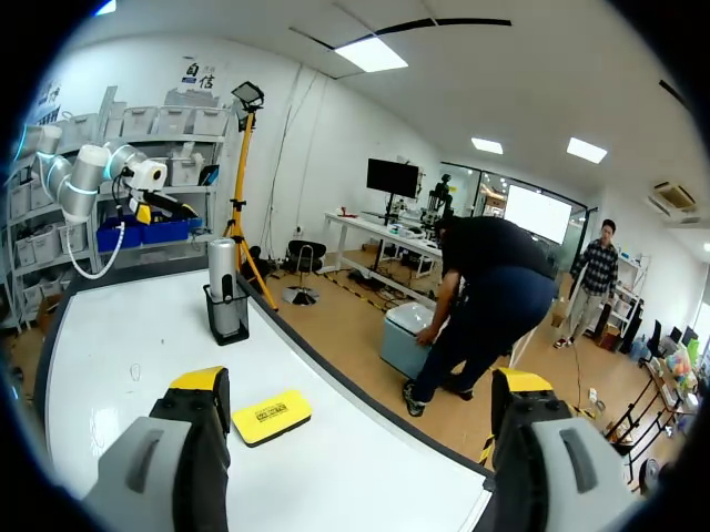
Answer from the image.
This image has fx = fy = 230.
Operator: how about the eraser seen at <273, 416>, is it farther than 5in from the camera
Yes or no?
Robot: yes
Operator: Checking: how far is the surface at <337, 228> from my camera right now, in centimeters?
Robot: ~345.7cm
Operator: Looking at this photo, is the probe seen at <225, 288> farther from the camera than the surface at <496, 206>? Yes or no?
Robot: no
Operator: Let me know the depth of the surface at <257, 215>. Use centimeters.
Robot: ~248.7cm
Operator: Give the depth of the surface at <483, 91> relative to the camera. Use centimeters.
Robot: ~193.7cm
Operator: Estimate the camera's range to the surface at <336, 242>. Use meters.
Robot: ~3.539m
